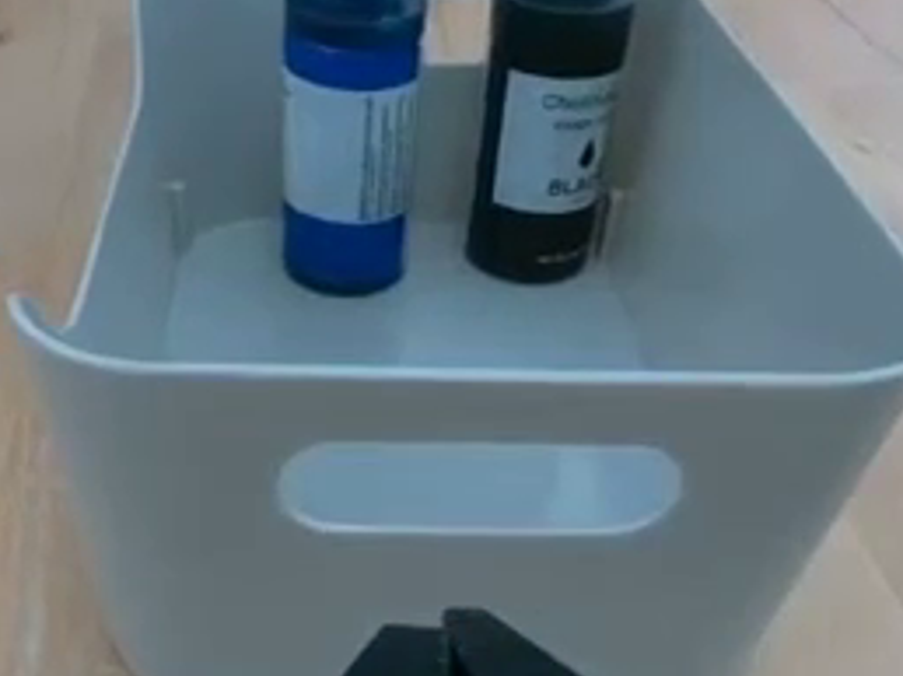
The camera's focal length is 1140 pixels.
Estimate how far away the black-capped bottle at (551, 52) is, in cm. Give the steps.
Real span ≈ 3.3 cm
Edges: (492, 46), (624, 61)
Apparent span = √((624 − 492)² + (61 − 46)²) = 133 px
Depth = focal length × real span / apparent span = 1140 × 3.3 / 133 = 28.3 cm
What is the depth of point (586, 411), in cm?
15.6
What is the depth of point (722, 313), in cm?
25.1
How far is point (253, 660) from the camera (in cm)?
19.5
